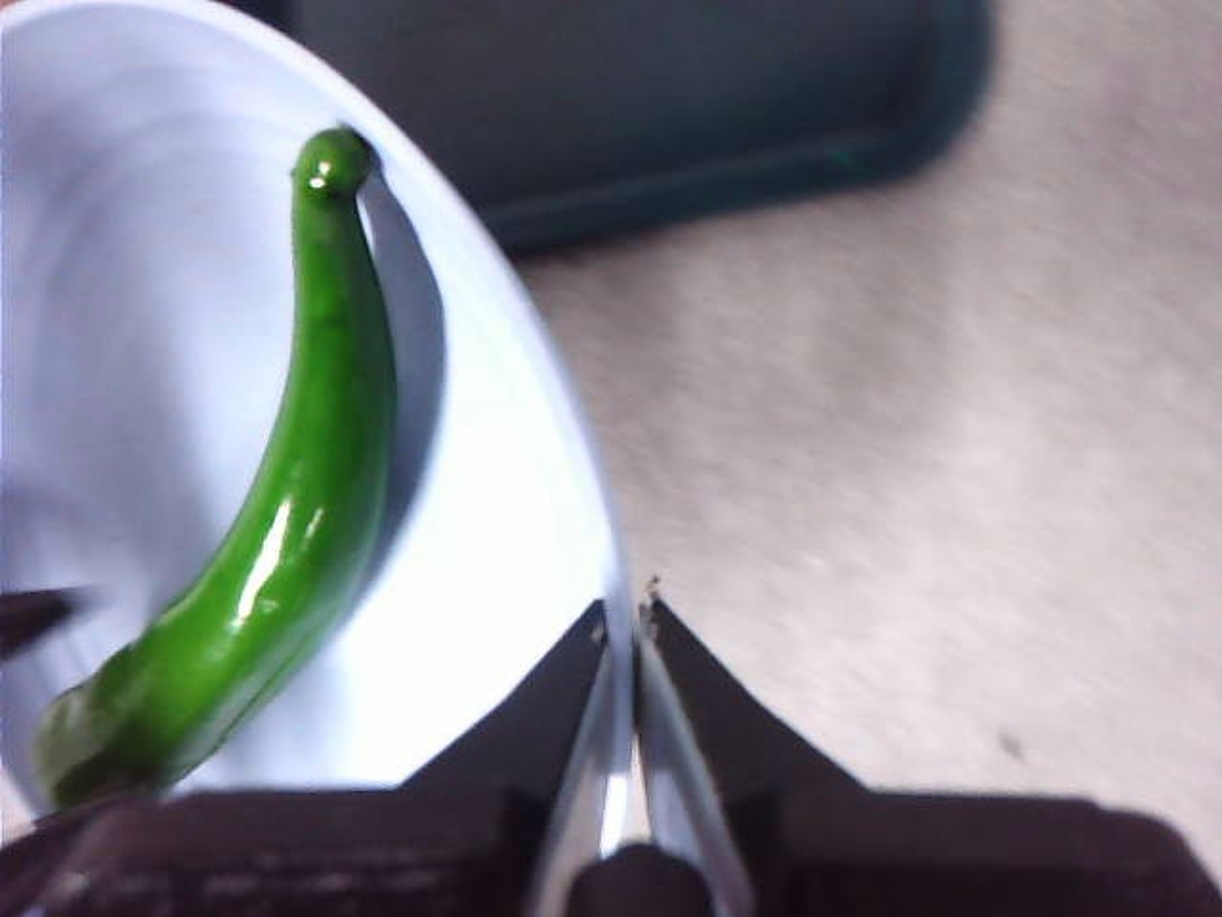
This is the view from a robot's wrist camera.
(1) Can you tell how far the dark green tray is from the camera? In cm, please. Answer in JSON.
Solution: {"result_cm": 23.0}
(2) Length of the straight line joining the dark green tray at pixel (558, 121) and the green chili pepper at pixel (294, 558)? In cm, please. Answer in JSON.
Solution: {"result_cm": 13.9}
